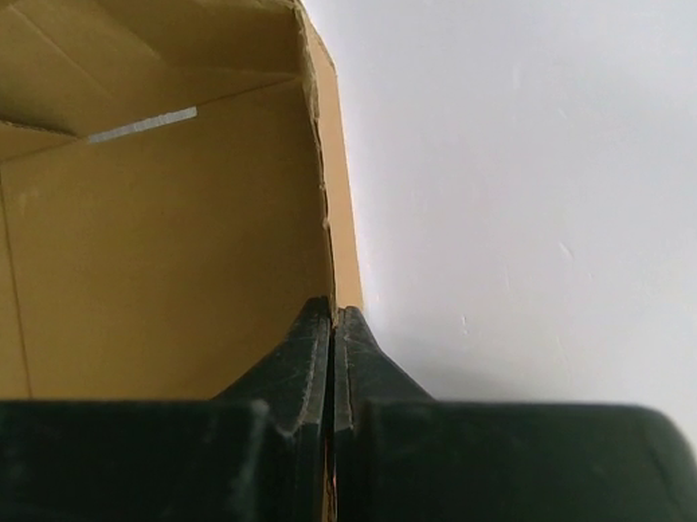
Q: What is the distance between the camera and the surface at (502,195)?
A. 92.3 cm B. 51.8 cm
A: B
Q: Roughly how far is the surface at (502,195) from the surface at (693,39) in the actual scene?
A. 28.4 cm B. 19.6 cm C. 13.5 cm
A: B
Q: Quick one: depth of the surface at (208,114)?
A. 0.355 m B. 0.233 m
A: B
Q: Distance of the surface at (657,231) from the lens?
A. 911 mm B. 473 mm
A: B
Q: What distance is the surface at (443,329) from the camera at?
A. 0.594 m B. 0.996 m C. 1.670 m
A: A
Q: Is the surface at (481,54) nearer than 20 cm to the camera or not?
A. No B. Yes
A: A
